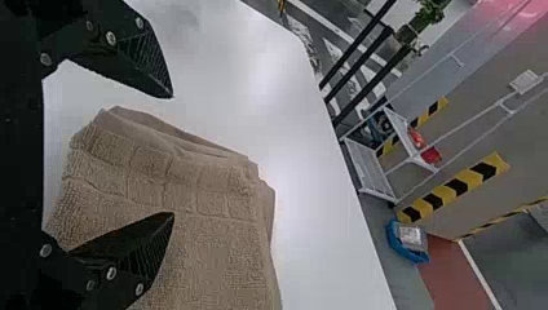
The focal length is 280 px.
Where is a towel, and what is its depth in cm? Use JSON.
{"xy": [145, 169], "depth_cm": 26.3}
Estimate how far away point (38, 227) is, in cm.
9.3
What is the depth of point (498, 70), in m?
1.901
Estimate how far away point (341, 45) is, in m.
4.974
